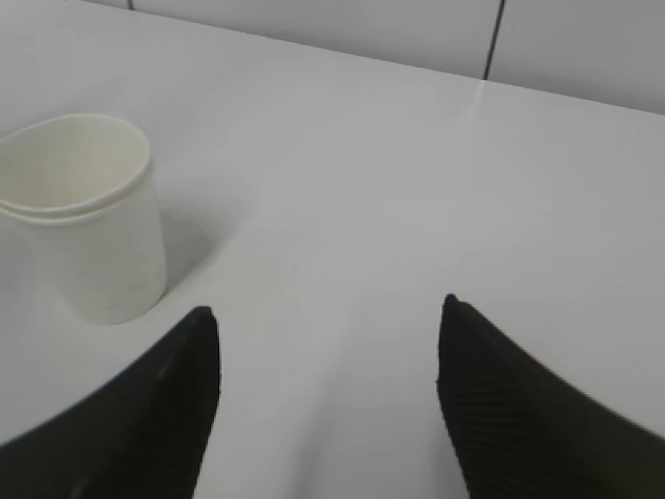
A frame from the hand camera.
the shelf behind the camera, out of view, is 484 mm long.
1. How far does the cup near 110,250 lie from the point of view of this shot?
approximately 22.6 cm
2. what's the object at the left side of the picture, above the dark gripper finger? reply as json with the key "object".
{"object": "white cup"}
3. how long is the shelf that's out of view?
484 mm
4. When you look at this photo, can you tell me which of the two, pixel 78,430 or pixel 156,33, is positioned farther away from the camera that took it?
pixel 156,33
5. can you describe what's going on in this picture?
a white cup stands on a plain, pale surface over at the left. two dark gripper fingers reach in from the bottom of the view, with nothing held between them.
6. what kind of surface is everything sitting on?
a plain, pale flat surface
